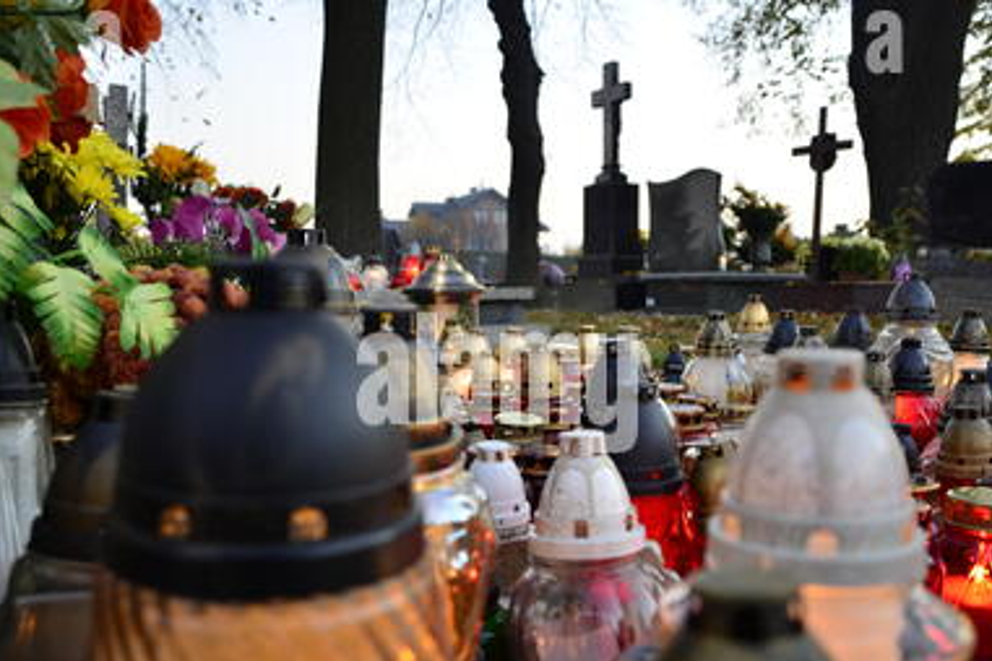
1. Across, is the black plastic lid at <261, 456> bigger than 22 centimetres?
Nope
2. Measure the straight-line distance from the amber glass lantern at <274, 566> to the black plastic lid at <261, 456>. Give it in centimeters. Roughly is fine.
About 4 centimetres apart.
